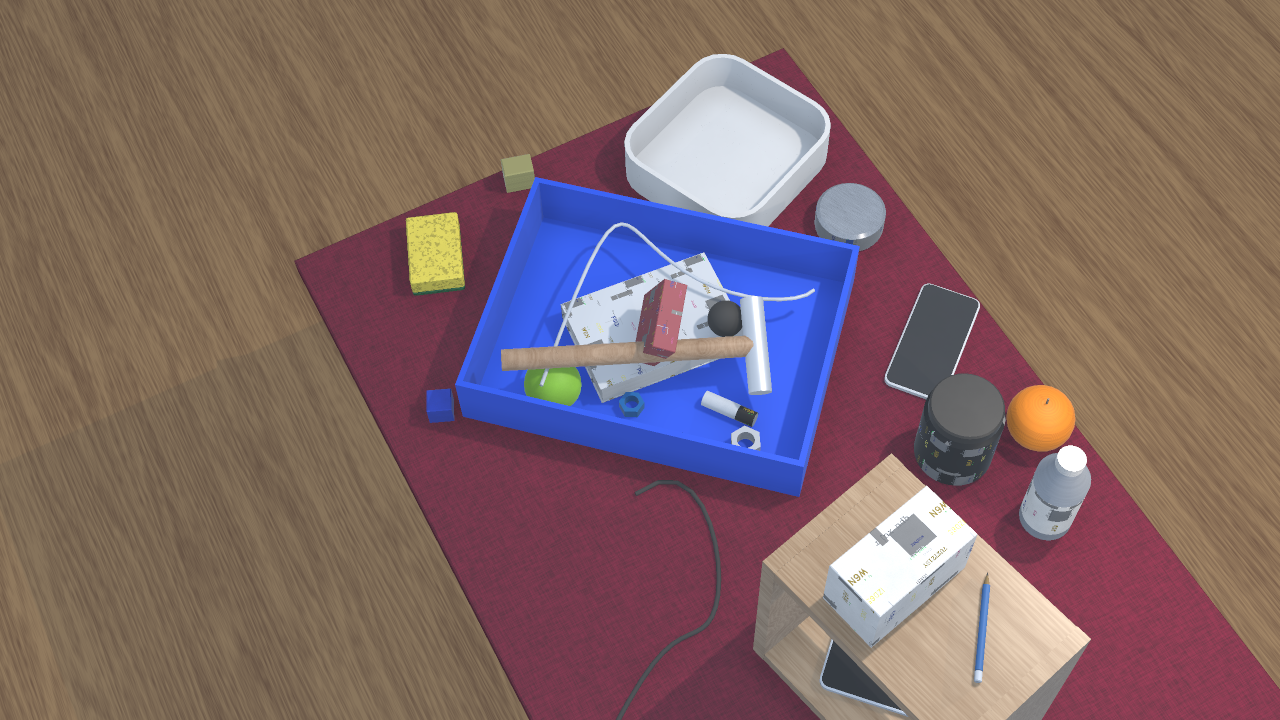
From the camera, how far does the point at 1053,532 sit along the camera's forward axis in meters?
1.747

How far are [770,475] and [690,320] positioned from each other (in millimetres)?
221

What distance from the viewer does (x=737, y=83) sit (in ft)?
6.842

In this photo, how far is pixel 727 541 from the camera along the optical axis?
5.818 feet

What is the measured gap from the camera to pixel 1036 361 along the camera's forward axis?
103.48 inches

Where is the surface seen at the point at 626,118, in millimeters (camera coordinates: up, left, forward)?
(314, 18, 2080)

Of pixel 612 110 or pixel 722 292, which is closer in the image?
pixel 722 292

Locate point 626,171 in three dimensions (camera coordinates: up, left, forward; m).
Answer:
(0.238, 0.017, 2.021)

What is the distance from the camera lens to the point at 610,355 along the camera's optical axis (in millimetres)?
1800

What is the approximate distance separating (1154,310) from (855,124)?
620 mm

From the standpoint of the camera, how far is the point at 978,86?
2926 mm

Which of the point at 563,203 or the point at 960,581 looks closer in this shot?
the point at 960,581

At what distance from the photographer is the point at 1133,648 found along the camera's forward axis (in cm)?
170.0

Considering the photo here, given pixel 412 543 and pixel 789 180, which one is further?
pixel 412 543

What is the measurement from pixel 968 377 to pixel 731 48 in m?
1.392

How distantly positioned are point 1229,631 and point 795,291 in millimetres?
621

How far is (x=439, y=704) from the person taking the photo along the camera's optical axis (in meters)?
2.356
